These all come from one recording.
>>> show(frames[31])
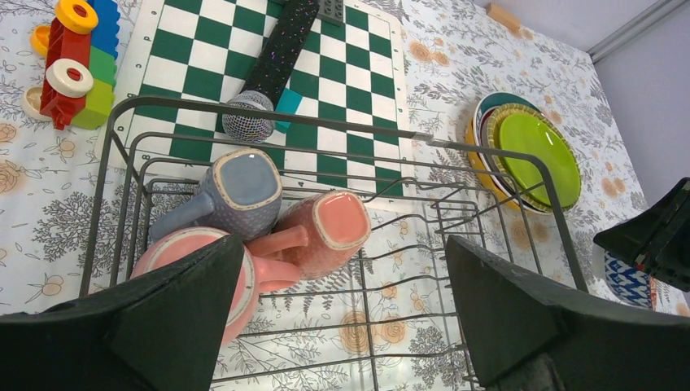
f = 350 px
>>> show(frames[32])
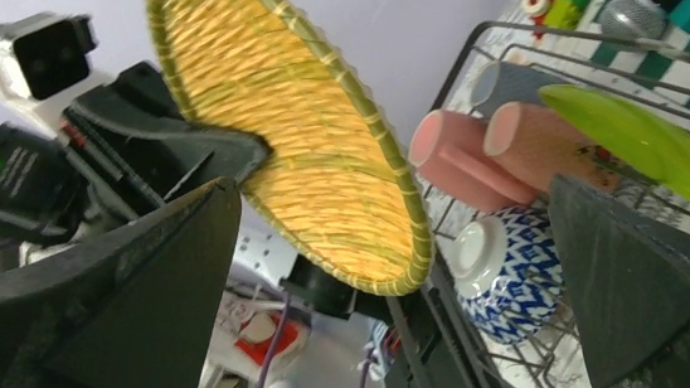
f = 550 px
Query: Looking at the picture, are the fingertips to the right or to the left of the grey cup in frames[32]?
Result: left
